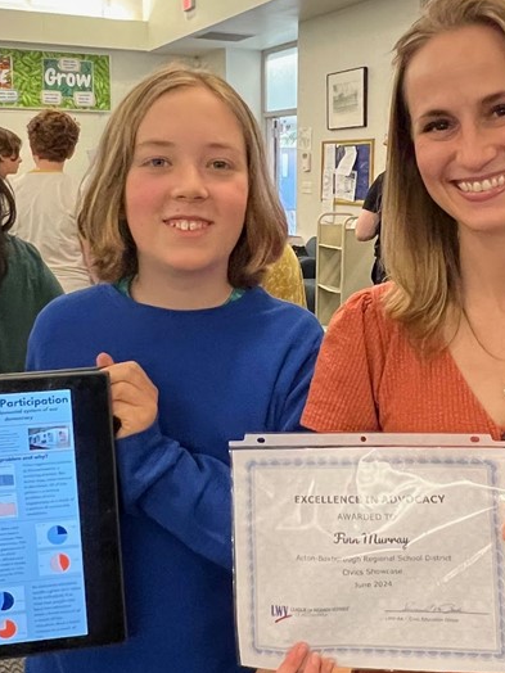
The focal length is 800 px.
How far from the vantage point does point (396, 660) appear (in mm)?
865

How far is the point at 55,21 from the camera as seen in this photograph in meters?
9.85

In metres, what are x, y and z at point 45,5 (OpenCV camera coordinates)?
(-2.57, -4.13, 10.21)

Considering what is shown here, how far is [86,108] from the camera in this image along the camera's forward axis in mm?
10509

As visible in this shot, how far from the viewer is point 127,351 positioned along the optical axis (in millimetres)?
1111

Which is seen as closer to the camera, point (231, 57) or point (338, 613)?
point (338, 613)

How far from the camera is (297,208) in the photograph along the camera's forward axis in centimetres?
877

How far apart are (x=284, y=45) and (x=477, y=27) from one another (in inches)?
366

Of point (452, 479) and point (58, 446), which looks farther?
point (58, 446)

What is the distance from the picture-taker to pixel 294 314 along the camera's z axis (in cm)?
116

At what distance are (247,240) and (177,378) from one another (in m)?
0.25

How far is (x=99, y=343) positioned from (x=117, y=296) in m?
0.08

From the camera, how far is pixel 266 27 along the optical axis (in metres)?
8.61

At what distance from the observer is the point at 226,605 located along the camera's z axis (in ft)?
3.59

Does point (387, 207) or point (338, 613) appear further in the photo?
point (387, 207)

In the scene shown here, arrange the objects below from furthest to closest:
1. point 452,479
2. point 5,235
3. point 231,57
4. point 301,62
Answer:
point 231,57 → point 301,62 → point 5,235 → point 452,479

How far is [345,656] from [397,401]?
295 millimetres

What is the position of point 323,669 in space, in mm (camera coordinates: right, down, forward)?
(78, 368, 878)

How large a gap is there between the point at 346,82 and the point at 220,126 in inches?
264

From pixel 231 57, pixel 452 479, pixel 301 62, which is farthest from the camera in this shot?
pixel 231 57

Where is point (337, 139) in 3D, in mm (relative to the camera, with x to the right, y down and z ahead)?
(823, -1907, 7702)

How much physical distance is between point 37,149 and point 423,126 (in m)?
3.29

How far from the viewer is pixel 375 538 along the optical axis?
86cm
